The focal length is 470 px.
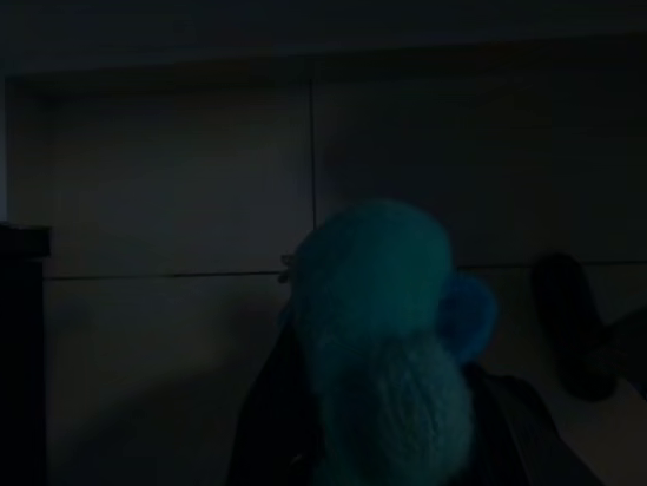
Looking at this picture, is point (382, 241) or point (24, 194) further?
point (24, 194)

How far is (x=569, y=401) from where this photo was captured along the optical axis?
58.8 centimetres

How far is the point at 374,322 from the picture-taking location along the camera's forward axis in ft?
0.230

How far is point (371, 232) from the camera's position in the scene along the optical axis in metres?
0.078

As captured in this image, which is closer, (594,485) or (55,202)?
(594,485)

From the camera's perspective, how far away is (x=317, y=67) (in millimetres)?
631

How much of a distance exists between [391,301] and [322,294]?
11 millimetres

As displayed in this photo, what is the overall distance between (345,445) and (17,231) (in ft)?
2.216

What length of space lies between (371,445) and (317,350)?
0.016 metres

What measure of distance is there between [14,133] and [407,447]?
712 mm

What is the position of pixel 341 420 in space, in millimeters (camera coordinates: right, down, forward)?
(3, 25, 66)

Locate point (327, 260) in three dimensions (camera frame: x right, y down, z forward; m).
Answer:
(0.001, 0.003, 0.078)

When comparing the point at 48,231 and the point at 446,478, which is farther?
the point at 48,231

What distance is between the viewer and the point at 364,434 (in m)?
0.064

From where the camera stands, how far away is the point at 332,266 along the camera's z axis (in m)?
0.076

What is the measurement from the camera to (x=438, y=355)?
67 millimetres

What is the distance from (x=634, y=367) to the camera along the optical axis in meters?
0.401

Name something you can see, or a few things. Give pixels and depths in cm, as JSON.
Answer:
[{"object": "fuzzy teal keychain", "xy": [378, 321], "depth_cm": 7.0}]
